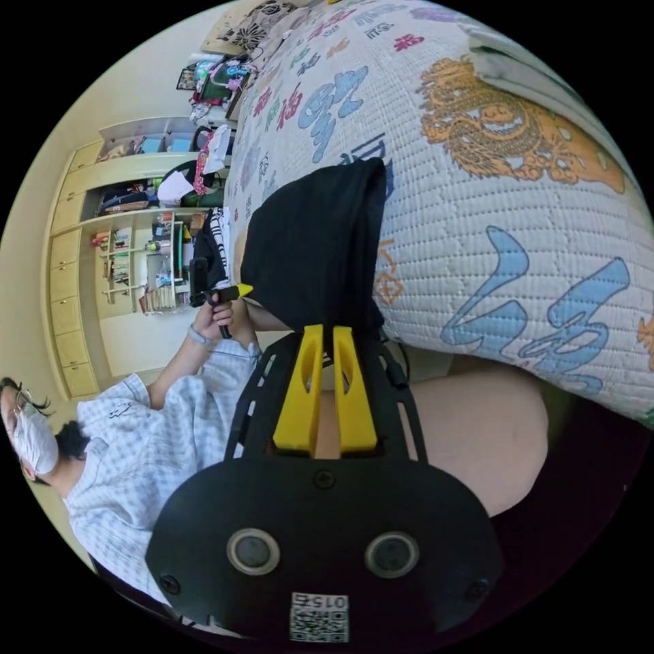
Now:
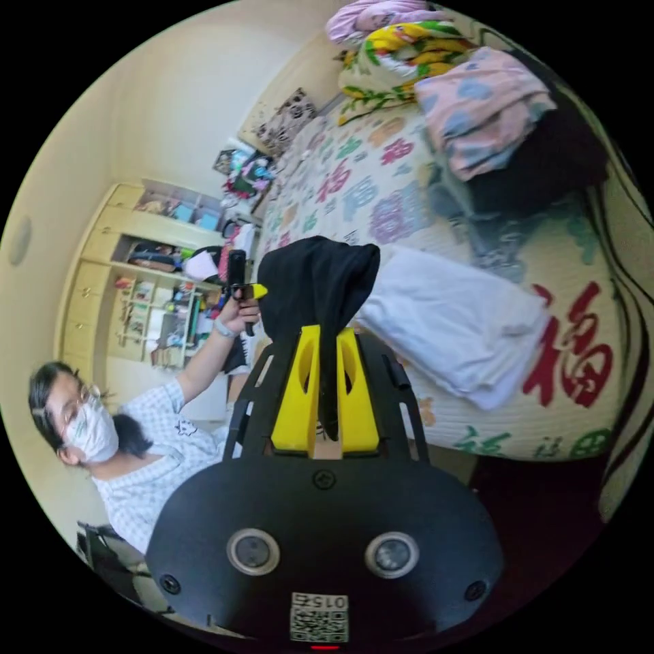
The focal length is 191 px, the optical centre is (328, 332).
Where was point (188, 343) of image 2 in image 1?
[176, 279]
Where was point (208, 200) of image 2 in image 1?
[177, 123]
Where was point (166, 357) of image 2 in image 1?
[156, 300]
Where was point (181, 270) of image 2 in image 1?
[156, 201]
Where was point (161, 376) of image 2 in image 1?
[156, 320]
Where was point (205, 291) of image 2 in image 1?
[186, 218]
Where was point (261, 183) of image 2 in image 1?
[234, 82]
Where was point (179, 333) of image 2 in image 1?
[166, 270]
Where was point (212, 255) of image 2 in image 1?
[185, 173]
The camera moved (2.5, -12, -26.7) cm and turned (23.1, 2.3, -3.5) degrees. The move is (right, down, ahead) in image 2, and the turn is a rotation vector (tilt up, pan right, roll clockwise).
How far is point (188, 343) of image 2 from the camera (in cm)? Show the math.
In image 1: (176, 279)
Lens distortion: too large to triangulate
Depth ≈ 189.4 cm
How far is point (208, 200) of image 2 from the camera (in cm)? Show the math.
In image 1: (177, 123)
Lens distortion: too large to triangulate
Depth ≈ 182.1 cm
